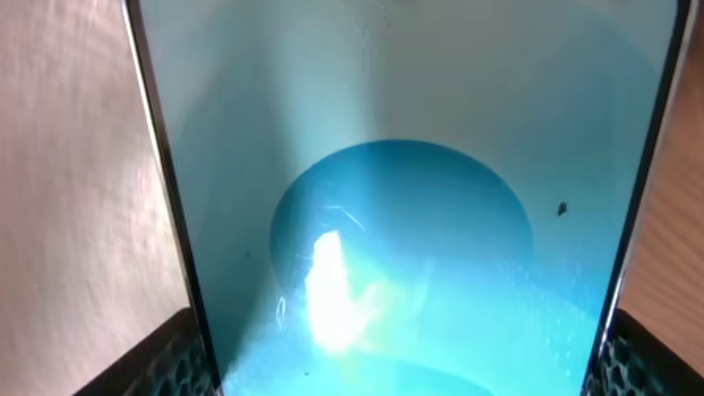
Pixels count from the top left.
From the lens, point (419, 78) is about 6.2 centimetres away.
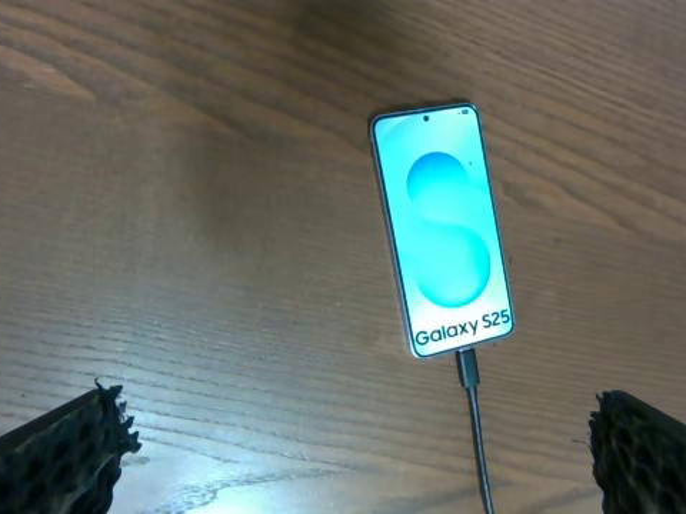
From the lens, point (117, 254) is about 24.3 centimetres away.
